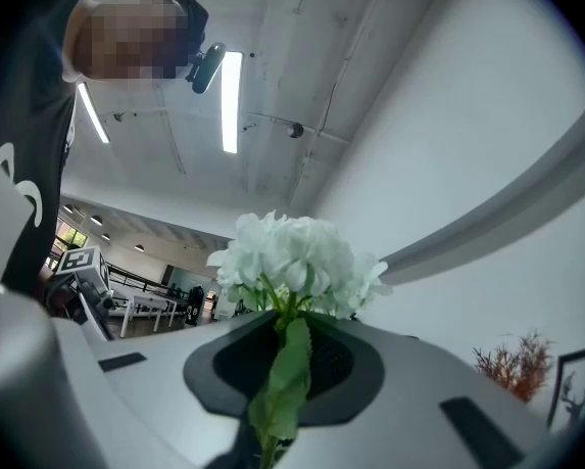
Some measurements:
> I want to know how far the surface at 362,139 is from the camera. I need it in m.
1.46 m
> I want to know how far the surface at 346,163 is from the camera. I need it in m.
1.78 m
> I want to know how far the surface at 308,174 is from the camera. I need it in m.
2.37 m
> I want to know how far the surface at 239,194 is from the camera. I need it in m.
2.92 m
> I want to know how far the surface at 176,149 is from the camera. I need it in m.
2.26 m
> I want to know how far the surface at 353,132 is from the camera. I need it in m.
1.63 m
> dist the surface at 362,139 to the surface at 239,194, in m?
2.35 m
